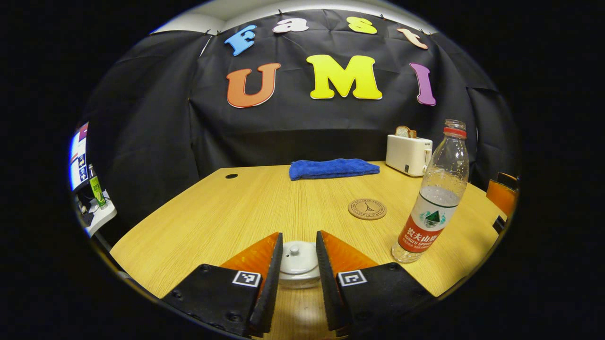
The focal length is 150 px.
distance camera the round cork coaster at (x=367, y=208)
It's about 30.1 cm away.
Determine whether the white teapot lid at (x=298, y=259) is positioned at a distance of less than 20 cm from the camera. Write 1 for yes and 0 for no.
1
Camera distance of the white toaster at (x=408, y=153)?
44.1 cm or so.
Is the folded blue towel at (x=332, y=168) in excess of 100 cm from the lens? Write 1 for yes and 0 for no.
0
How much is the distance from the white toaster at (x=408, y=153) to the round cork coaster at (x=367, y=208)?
~32.7 cm
